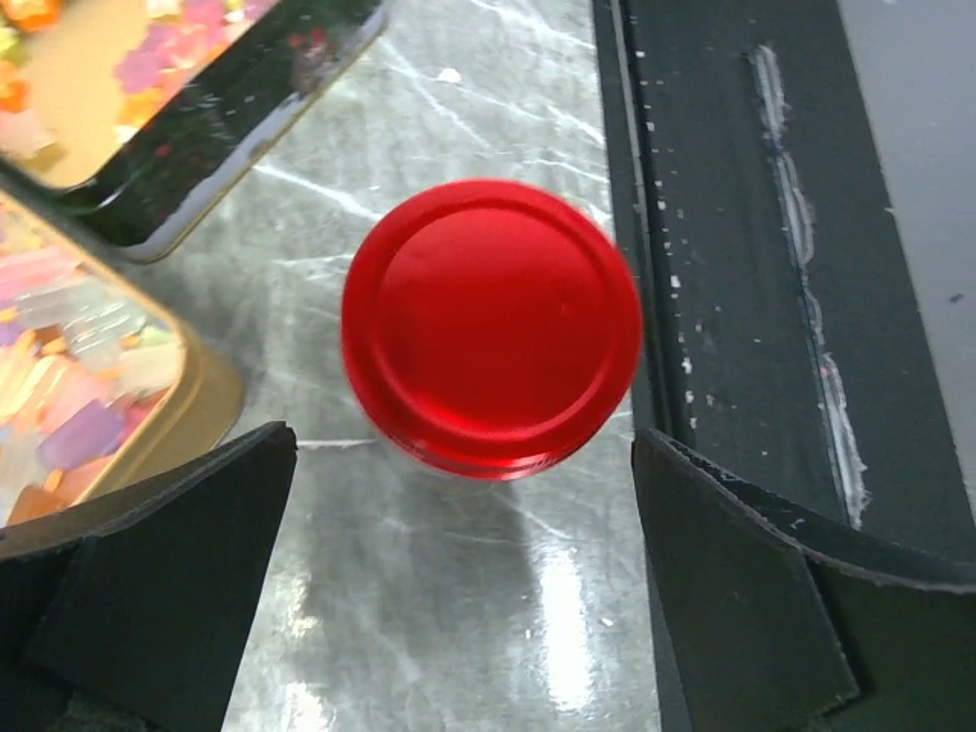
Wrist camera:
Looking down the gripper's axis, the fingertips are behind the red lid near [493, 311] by 0.010 meters.
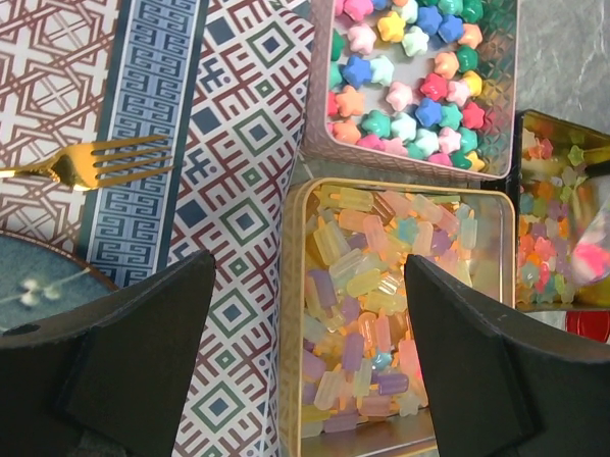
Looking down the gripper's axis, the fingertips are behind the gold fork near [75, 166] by 0.083 meters.
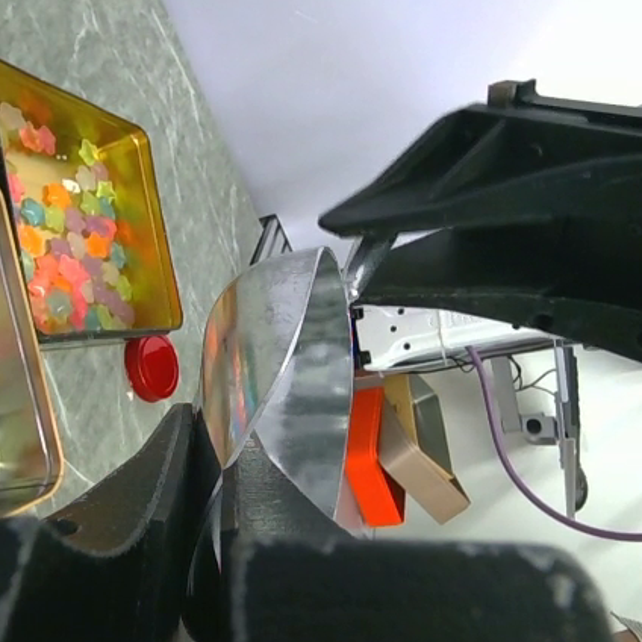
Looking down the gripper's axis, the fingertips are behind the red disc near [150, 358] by 0.237 meters.
